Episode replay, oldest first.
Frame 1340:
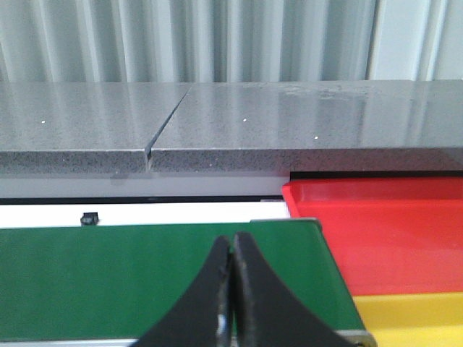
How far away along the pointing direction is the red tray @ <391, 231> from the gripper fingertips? Approximately 32.1 centimetres.
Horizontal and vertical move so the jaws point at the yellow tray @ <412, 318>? Right by 16.7 centimetres / down by 17.8 centimetres.
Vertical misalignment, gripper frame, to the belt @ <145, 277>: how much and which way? Down by 12.8 centimetres.
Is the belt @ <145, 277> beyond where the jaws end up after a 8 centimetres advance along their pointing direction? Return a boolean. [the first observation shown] True
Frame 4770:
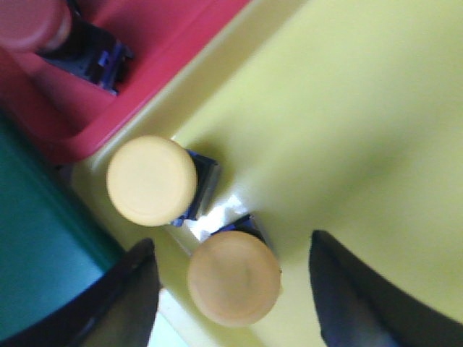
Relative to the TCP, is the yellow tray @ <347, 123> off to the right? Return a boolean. True
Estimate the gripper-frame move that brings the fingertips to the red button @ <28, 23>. Left by 8.8 centimetres / up by 7.4 centimetres / forward by 6.8 centimetres.
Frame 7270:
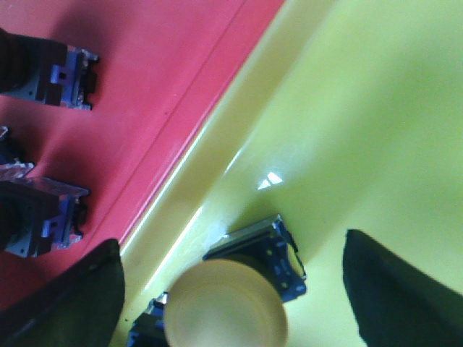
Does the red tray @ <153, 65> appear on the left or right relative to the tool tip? Left.
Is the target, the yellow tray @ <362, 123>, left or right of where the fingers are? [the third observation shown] Right.
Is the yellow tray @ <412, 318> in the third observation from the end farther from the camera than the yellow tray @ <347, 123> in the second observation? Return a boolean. True
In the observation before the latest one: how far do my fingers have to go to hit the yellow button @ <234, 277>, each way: Left by 0.0 centimetres / down by 1.8 centimetres / forward by 1.5 centimetres.
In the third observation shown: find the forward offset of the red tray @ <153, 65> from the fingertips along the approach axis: Approximately 8.9 centimetres.
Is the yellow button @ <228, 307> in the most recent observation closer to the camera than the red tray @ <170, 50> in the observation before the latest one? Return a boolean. True
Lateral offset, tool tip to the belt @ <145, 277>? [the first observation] Left by 7.5 centimetres.
